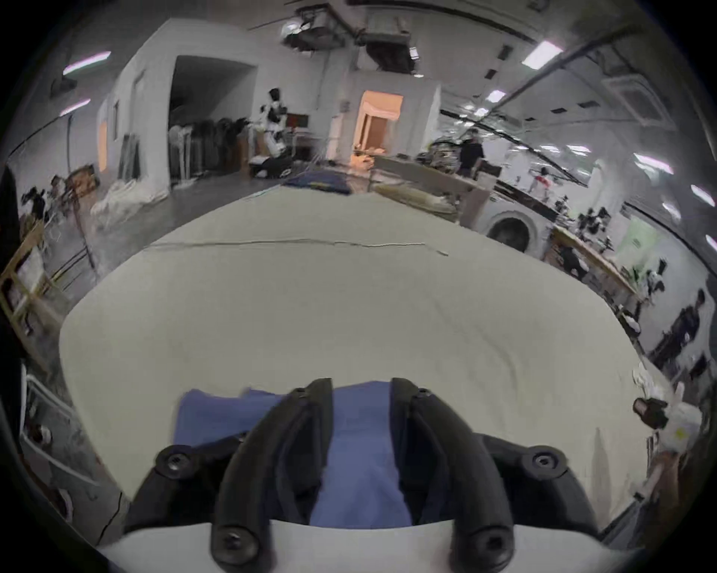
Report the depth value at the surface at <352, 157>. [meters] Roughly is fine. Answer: Around 5.57 meters
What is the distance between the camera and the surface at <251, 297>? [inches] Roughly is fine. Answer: Around 12 inches
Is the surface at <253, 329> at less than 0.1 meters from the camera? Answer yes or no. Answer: No
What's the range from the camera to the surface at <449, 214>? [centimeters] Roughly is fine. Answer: Around 153 centimeters
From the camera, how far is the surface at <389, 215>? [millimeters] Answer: Around 712 millimeters
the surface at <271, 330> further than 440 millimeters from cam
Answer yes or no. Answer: No
